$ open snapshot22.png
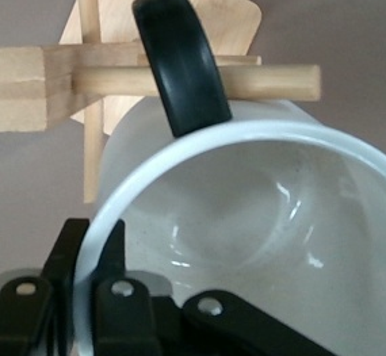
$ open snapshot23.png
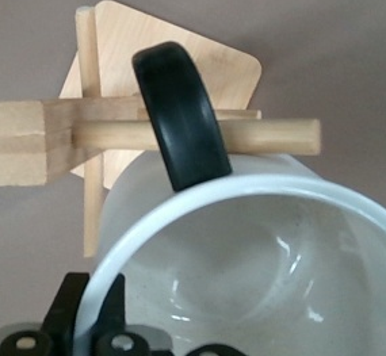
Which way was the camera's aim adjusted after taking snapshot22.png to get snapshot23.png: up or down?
up
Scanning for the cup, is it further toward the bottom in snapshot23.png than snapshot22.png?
yes
